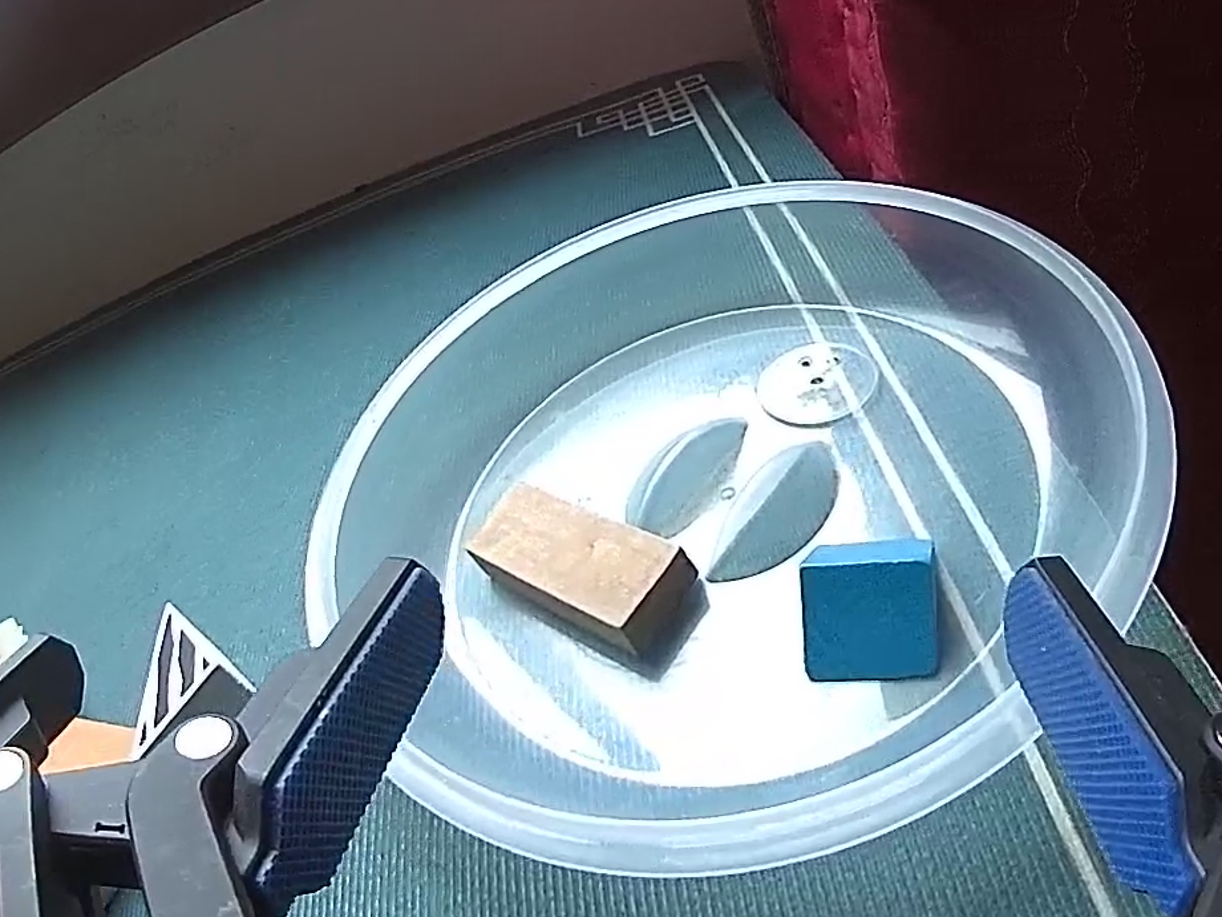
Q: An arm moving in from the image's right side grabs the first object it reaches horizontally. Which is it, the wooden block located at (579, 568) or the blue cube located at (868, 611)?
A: the blue cube
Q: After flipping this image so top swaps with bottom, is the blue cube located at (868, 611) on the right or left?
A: right
